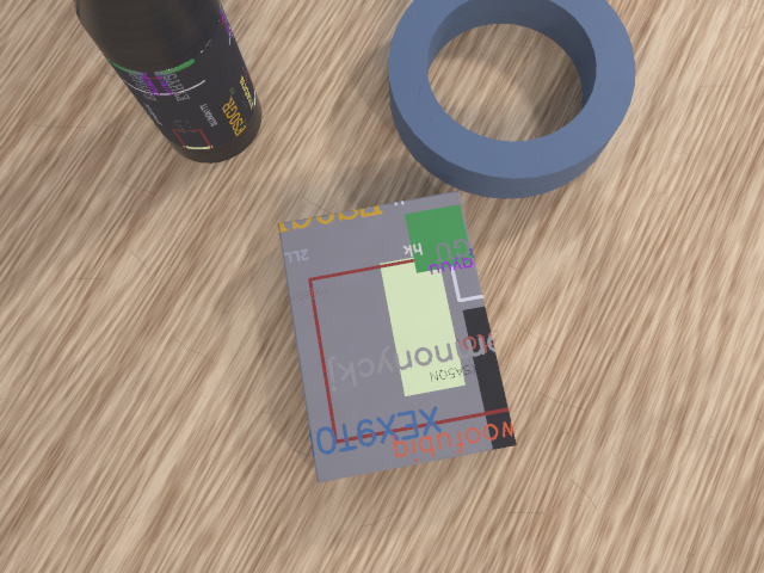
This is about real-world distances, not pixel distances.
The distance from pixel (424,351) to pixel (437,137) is 9 centimeters.
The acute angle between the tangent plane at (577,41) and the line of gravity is 0°.
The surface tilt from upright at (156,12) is 23°.
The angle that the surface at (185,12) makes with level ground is 67°.
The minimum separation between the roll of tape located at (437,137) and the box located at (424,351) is 1 centimeter.
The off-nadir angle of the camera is 14°.
